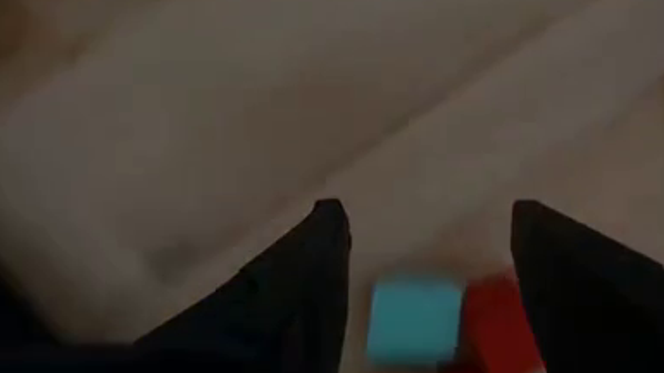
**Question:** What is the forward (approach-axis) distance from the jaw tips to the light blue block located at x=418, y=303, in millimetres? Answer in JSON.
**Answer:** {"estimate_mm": 87}

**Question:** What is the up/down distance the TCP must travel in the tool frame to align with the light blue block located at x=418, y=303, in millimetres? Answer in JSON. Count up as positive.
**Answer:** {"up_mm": -85}

